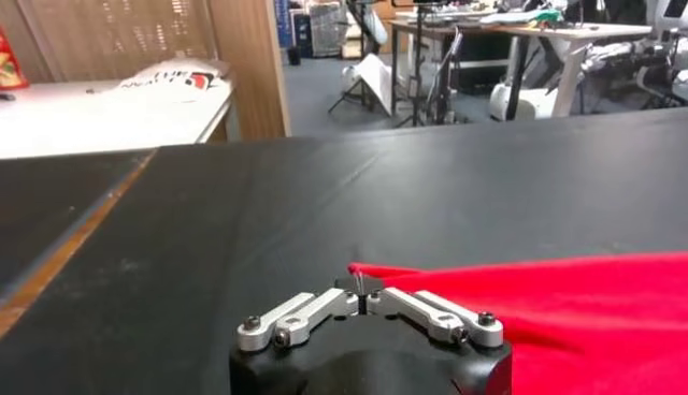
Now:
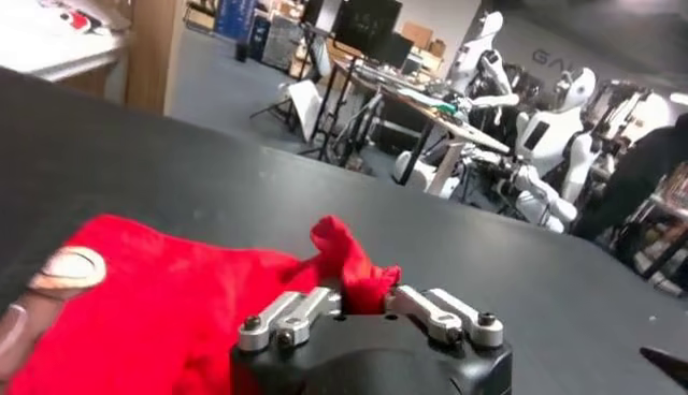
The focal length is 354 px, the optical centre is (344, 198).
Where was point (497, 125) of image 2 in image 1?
[600, 11]
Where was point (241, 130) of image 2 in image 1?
[327, 128]
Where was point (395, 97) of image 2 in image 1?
[477, 30]
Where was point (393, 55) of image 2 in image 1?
out of view
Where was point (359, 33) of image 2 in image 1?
out of view
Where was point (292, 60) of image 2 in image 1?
[343, 42]
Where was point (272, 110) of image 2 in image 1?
[346, 97]
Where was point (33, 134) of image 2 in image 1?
[255, 195]
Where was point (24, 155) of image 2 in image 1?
[266, 218]
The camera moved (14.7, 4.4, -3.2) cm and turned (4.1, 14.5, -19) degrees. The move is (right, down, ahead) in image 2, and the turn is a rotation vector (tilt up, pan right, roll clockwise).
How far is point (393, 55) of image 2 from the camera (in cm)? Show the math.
Same point in image 1: out of view, so can't triangulate
Estimated depth ≈ 383.3 cm
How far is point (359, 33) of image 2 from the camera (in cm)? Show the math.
Same point in image 1: out of view, so can't triangulate
Estimated depth ≈ 206.3 cm
